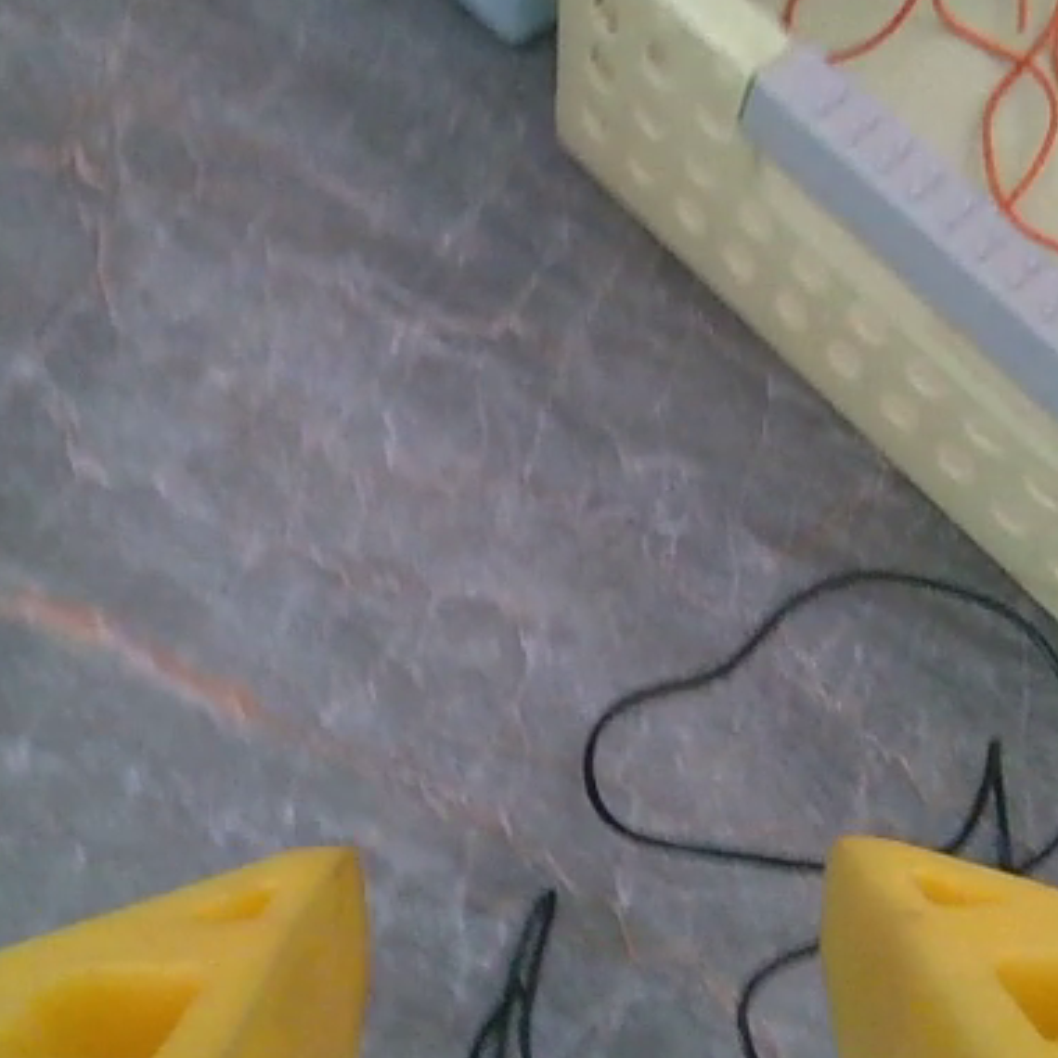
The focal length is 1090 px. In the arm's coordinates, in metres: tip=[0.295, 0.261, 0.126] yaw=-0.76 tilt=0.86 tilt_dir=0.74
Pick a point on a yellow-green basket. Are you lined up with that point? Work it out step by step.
Yellow-green basket: pixel (856, 352)
Going straight down, the gripper lands at: (537, 917)
Offset right in the image ≈ 0.058 m
Offset up in the image ≈ 0.101 m
Image right, in the arm's axes = (cos(yaw), sin(yaw)) = (cos(-0.76), sin(-0.76)) = (0.725, -0.689)
Image up, in the arm's axes = (-sin(yaw), cos(yaw)) = (0.689, 0.725)
Move = offset right × image right + offset up × image up = 0.058 × (0.725, -0.689) + 0.101 × (0.689, 0.725) = (0.112, 0.033) m
New position = tip + move = (0.295, 0.261) + (0.112, 0.033) = (0.407, 0.294) m
Length of the move = √(0.112² + 0.033²) = 0.117 m
Lined up (within 0.02 m)? 0.117 ≥ 0.02, so no
